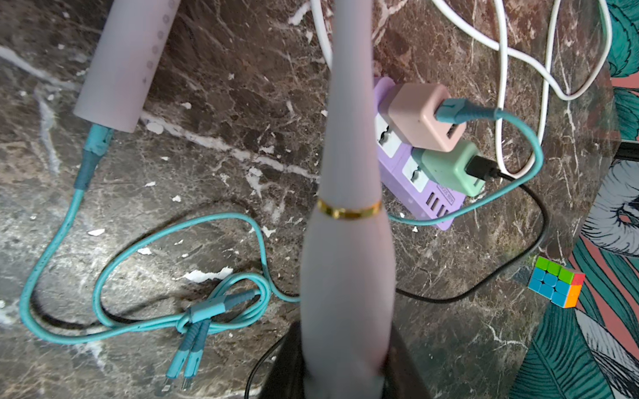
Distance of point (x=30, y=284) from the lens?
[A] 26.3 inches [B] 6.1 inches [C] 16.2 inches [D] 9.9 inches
B
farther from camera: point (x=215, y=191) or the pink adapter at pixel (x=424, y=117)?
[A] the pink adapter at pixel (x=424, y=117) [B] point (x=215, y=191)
B
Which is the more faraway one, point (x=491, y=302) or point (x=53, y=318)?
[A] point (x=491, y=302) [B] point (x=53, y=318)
A
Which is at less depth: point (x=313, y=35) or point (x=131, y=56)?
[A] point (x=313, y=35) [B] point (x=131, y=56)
B
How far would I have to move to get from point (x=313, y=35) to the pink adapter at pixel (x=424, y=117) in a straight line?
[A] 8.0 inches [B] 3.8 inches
B
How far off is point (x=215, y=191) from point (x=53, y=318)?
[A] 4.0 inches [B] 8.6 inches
A
